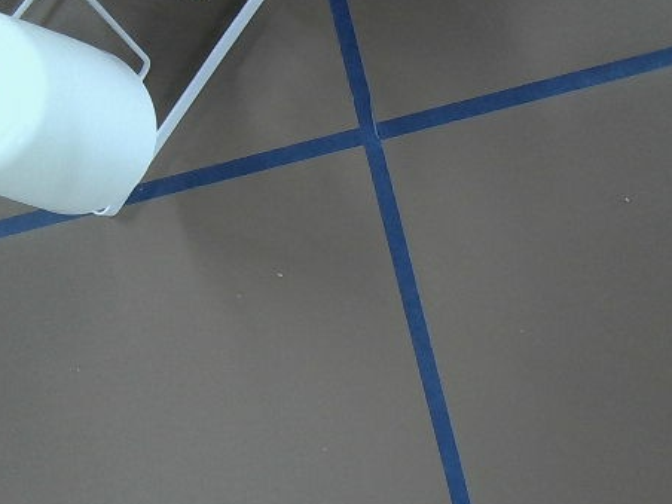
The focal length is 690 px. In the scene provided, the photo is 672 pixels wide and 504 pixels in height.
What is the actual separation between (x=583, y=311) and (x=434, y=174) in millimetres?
110

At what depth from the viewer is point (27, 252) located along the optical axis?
1.333ft

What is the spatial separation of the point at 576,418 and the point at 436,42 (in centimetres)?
22.0

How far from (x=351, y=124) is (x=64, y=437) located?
243 mm

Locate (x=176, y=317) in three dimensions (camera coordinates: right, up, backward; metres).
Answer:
(-0.090, -0.037, -0.397)

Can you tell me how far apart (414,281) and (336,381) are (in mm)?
71

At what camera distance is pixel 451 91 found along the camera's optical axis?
0.379m

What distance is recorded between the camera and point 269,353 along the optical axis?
0.391 meters

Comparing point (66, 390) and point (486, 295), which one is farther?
point (66, 390)

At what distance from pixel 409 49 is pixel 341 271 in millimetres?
128

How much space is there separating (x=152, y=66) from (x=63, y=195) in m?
0.142

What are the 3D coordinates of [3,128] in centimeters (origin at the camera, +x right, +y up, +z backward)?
(-11.2, 4.2, -23.9)

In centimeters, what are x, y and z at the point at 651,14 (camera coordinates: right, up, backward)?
(17.1, 12.9, -36.7)

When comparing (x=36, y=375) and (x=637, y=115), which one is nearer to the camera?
(x=637, y=115)

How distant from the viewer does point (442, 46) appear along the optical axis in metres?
0.380

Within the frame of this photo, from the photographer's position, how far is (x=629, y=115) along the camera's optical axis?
1.209 feet

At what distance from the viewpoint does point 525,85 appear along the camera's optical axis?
37.4 centimetres

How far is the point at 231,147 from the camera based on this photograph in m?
0.393

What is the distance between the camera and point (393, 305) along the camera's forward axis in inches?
15.09

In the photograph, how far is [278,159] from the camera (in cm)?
39.0

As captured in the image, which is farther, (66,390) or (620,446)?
(66,390)
